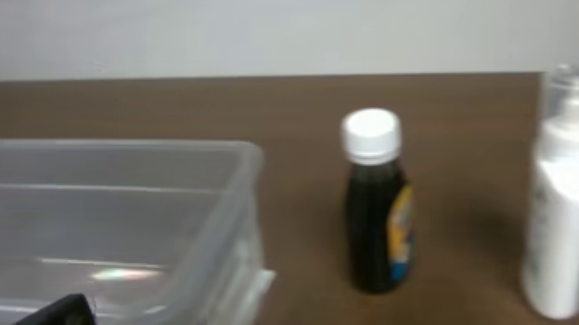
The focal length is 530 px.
Next: pixel 238,13 or pixel 239,239, which is closer to the camera? It's pixel 239,239.
Where along the depth axis is pixel 244,314, counting from the camera? Roughly 31.2 centimeters.
Say the depth of pixel 46,13. About 70.3 centimeters from the camera.
Depth check: which is nearer the camera, pixel 179,13 or pixel 257,317? Pixel 257,317, it seems.
How far away from the viewer does pixel 343,174 sit? 45.0 centimeters from the camera.
If you measured straight from pixel 257,317 to pixel 343,174 with a ruler, what would you get? 15.9 centimeters
